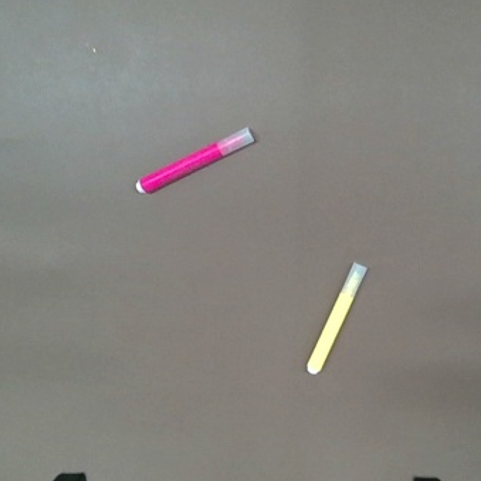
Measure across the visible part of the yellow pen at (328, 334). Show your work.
Real span ≈ 13.5 cm
Opposite edges: (310, 374), (361, 264)
Apparent span = sqrt((361 - 310)^2 + (374 - 264)^2) = 121 px
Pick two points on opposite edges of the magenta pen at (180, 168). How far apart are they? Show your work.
Real span ≈ 13.5 cm
Opposite edges: (138, 189), (253, 133)
Apparent span = sqrt((253 - 138)^2 + (189 - 133)^2) = 128 px
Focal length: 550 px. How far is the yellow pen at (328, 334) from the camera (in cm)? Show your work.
Depth = focal length * real span / apparent span = 550 * 13.5 / 121 = 61.4 cm
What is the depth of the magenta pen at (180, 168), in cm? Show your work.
Depth = focal length * real span / apparent span = 550 * 13.5 / 128 = 58.0 cm
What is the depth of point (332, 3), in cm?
53.3
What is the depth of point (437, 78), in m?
0.54
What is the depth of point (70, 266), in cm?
61.1
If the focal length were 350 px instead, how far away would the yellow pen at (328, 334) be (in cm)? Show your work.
Depth = focal length * real span / apparent span = 350 * 13.5 / 121 = 39.0 cm
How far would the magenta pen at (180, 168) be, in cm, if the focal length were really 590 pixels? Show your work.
Depth = focal length * real span / apparent span = 590 * 13.5 / 128 = 62.2 cm
